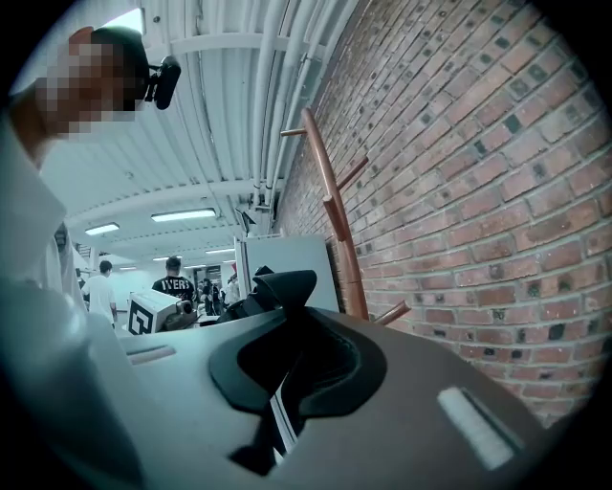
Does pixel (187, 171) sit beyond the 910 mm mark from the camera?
yes

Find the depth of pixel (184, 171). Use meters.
roughly 1.640 m

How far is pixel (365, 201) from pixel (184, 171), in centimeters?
roughly 248.3 cm

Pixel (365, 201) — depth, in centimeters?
roughly 61.8 cm

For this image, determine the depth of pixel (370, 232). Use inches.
roughly 24.3 in

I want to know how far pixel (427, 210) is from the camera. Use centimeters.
roughly 36.0 cm

